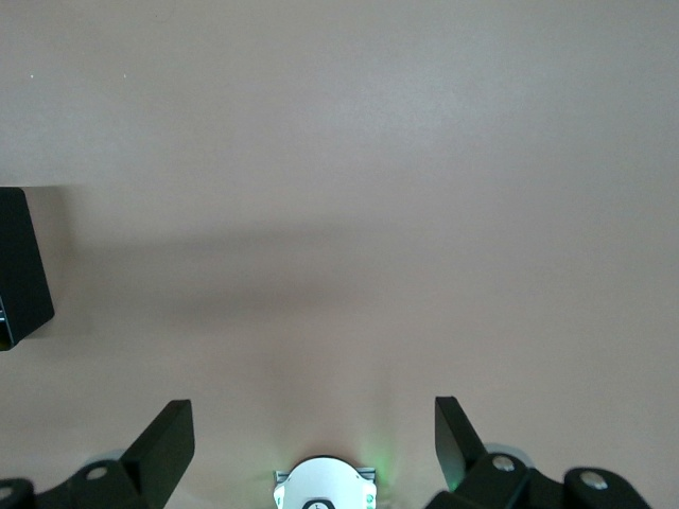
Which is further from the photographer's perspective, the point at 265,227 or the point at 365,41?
the point at 265,227

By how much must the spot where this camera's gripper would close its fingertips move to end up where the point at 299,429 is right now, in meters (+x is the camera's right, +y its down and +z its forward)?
(-0.066, 0.255, 0.576)

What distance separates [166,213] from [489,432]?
2.195 feet

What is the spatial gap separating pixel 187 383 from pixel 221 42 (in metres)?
0.560

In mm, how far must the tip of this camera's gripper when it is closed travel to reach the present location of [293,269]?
511

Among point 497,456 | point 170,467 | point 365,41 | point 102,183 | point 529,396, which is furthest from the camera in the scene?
point 529,396

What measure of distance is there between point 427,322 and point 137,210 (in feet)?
1.653

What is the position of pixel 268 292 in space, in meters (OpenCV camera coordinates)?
(-0.121, 0.059, 0.679)

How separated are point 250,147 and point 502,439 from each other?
0.662 m

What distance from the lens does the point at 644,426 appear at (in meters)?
0.716

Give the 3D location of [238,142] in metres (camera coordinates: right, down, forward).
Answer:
(-0.158, -0.173, 0.623)

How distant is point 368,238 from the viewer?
0.652 m

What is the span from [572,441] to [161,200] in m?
0.818

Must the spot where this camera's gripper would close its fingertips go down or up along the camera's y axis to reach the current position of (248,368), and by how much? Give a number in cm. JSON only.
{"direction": "down", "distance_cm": 13.6}

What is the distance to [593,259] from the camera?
64.8 centimetres

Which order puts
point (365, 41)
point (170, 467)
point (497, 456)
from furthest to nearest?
point (365, 41), point (170, 467), point (497, 456)

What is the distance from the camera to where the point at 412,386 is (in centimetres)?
71.2

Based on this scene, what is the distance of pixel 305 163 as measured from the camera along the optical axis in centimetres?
62.8

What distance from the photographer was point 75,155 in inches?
24.97

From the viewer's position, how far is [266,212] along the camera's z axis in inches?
25.48

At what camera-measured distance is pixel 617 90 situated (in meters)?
0.589

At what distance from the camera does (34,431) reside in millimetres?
758

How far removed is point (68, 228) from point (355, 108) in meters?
0.501

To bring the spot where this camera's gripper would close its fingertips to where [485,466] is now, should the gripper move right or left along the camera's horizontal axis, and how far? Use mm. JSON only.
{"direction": "right", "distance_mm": 48}

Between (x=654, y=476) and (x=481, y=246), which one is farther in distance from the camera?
(x=654, y=476)

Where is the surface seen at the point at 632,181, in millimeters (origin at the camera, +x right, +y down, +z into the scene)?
(442, -113, 619)
